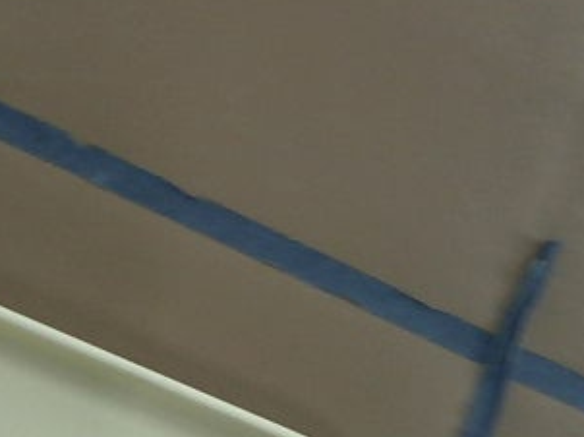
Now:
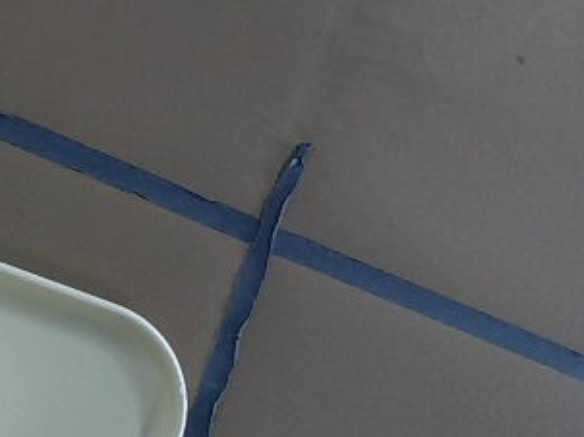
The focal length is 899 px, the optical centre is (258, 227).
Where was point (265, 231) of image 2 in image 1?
[501, 349]
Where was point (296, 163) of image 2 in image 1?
[541, 266]
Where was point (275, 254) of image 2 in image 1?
[514, 379]
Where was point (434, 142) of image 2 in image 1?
out of view
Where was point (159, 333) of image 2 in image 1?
out of view
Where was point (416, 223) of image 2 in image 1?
out of view
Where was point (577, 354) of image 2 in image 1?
out of view
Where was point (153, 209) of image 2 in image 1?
[366, 318]
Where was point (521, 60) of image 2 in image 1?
out of view
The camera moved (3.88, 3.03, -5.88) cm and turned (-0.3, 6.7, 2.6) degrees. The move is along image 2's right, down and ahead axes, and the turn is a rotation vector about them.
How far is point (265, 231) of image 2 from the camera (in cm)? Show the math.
Same point in image 1: (501, 349)
Lens distortion: small
With the camera's turn undone = (501, 349) rotated by (0.3, -6.7, -2.6) degrees = (396, 333)
Parallax in x = 396 − 265 = 131 px
Pixels from centre = 396 − 258 = 138 px
Depth = (focal length × move right − pixels from centre × move ahead) / parallax = (899 × 3.88 − 138 × (-5.88)) / 131 = (3488.12 − (-811.44)) / 131 = 4299.56 / 131 = 32.8 cm
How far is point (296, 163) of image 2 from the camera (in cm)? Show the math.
Same point in image 1: (541, 266)
Lens distortion: small
With the camera's turn undone = (541, 266) rotated by (0.3, -6.7, -2.6) degrees = (430, 250)
Parallax in x = 430 − 296 = 134 px
Pixels from centre = 430 − 258 = 172 px
Depth = (focal length × move right − pixels from centre × move ahead) / parallax = (899 × 3.88 − 172 × (-5.88)) / 134 = (3488.12 − (-1011.36)) / 134 = 4499.48 / 134 = 33.6 cm
